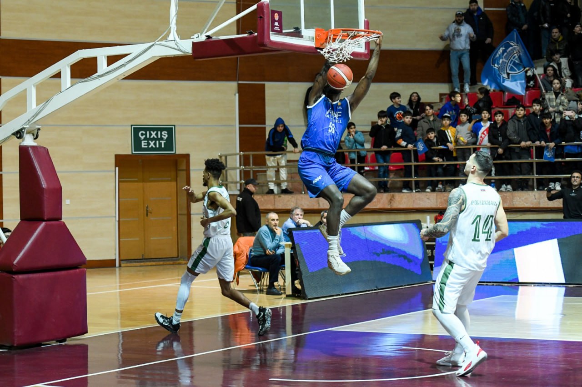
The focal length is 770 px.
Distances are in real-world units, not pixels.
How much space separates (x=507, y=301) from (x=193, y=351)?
567cm

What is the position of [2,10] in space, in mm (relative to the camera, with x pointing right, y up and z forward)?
(-6914, 4398, 18406)

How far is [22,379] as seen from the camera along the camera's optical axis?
725 cm

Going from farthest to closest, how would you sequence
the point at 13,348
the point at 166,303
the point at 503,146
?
the point at 503,146 → the point at 166,303 → the point at 13,348

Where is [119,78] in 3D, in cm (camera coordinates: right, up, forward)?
(-217, 146, 973)

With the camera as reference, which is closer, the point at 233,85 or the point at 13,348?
the point at 13,348

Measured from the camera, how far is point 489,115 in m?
17.4

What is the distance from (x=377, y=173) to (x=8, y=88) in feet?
30.6

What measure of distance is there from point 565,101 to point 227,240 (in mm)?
10685

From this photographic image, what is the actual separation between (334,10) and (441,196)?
9012 millimetres

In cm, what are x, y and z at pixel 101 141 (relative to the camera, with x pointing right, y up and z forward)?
(-476, 130, 1923)

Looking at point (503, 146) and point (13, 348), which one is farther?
point (503, 146)

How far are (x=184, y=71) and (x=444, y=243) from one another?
877 centimetres

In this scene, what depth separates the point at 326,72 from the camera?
7633mm

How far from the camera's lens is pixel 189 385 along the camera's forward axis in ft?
22.3

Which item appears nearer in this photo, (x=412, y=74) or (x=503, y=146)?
(x=503, y=146)

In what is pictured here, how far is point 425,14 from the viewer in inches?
872

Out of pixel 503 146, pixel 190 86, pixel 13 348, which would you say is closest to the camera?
pixel 13 348

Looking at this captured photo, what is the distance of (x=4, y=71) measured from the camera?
18500mm

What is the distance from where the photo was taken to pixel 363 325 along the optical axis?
1019cm

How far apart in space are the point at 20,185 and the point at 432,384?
18.3 feet

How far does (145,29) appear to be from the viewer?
1962cm

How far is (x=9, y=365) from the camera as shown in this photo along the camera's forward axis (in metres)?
7.97
